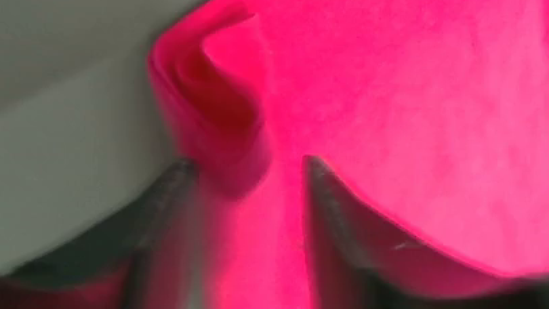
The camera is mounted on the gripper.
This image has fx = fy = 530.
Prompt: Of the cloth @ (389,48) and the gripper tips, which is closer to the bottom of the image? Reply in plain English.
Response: The gripper tips are closer to the bottom edge than the cloth @ (389,48).

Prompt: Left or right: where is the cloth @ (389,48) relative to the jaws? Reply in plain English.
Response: To line up with the cloth @ (389,48), the gripper must shift right.

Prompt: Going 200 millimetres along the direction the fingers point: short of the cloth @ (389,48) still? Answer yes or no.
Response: no

